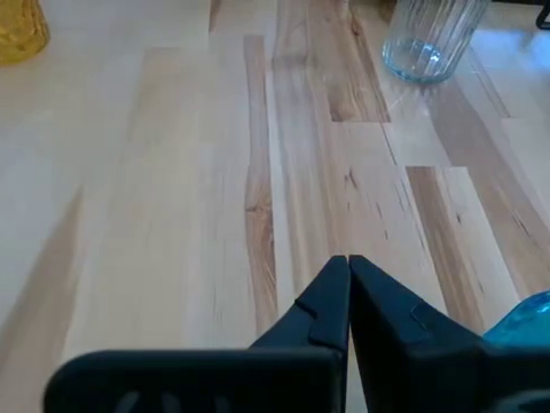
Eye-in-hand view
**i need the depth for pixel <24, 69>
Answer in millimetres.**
270 millimetres.

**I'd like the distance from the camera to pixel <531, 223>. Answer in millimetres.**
218 millimetres.

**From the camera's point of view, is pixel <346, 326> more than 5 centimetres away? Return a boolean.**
True

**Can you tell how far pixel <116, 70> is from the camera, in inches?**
10.8 inches.

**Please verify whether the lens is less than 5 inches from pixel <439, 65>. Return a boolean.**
False

